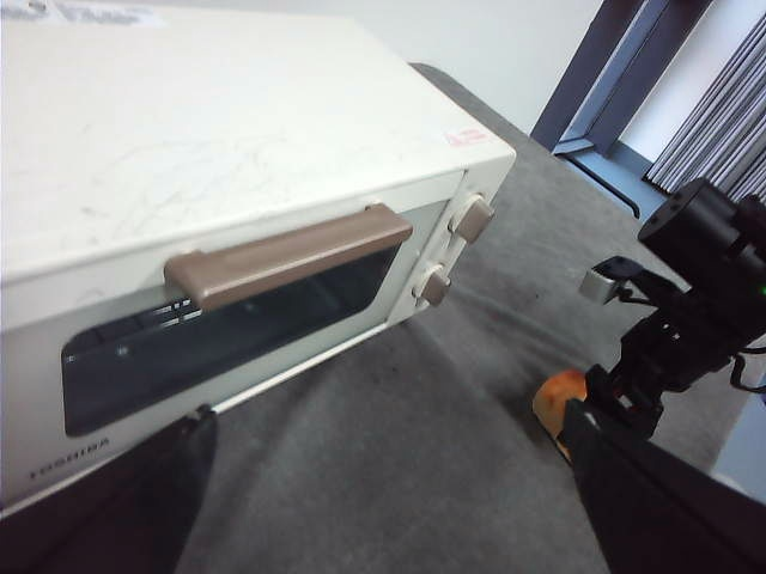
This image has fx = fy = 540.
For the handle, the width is 2.5 cm.
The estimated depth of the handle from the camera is 23.5 cm.
